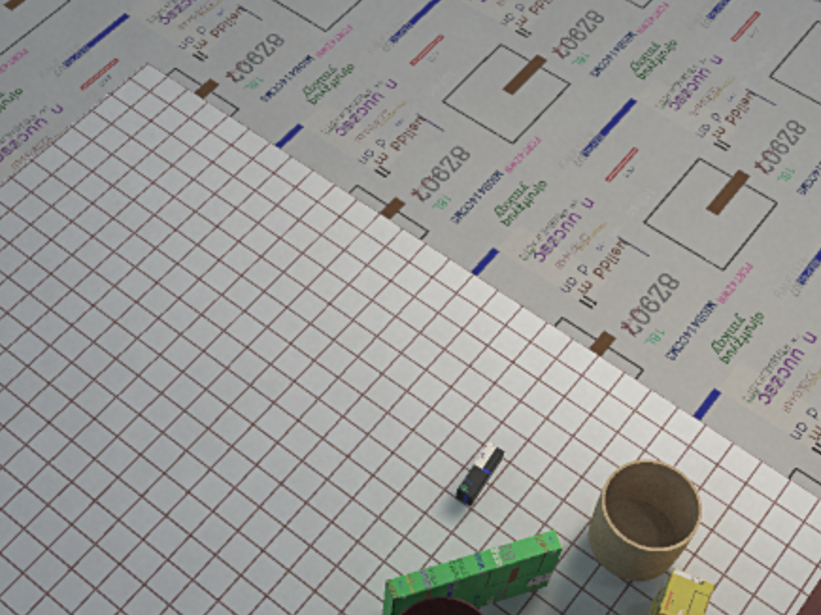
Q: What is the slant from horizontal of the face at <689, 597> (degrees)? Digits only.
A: 0
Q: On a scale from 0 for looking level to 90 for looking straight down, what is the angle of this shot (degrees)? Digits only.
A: 57
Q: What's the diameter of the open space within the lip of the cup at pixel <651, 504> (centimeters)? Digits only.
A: 7.0
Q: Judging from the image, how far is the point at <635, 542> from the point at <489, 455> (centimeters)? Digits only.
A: 13.3
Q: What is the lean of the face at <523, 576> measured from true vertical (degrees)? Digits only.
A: 0
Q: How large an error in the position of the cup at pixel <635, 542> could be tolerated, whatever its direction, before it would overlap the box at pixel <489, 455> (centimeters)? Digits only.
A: 8.5
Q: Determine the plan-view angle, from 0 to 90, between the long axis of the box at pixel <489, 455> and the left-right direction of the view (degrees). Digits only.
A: 58
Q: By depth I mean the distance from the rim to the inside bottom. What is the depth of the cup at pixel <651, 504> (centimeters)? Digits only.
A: 6.4
